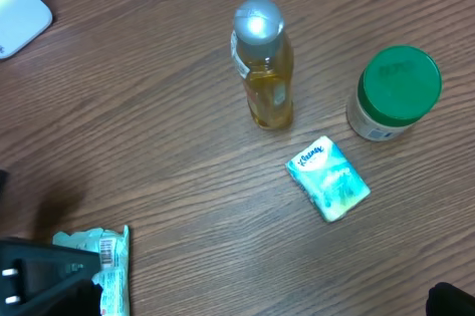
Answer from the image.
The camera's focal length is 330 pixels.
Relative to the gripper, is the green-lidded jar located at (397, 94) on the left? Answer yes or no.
no
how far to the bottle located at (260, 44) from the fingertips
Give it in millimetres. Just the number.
162
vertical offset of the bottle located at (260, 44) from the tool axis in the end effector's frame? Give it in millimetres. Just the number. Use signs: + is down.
-63
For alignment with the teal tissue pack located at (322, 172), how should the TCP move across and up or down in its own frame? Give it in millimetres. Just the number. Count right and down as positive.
48, 56
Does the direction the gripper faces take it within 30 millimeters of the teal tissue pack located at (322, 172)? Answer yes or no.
no
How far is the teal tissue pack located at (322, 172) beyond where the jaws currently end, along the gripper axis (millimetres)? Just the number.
224
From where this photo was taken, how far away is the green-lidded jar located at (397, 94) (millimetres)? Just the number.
269
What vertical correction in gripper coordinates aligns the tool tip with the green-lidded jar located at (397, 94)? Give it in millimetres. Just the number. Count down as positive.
-23
